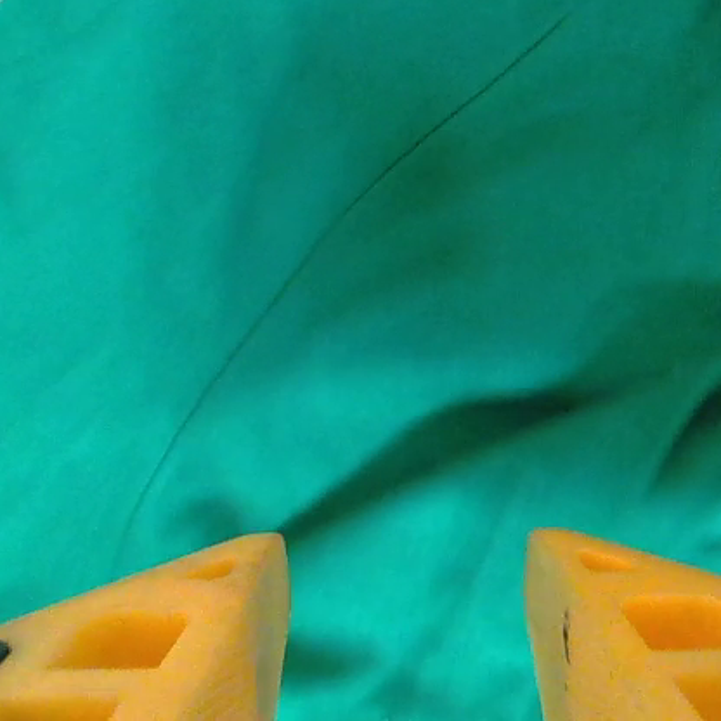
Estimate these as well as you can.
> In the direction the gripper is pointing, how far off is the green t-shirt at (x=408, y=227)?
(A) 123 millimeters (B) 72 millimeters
B
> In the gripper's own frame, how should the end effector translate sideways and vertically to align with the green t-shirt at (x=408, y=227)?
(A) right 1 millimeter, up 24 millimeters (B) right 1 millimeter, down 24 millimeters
A
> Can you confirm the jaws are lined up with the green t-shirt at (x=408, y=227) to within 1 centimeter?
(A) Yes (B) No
B
